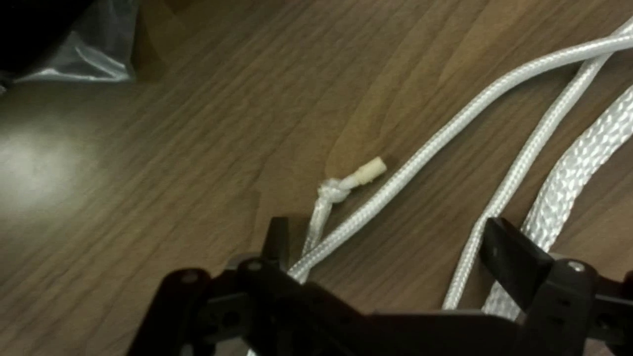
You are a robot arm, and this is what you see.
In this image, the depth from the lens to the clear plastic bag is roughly 0.139 metres.
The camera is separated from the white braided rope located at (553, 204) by 0.153 metres.
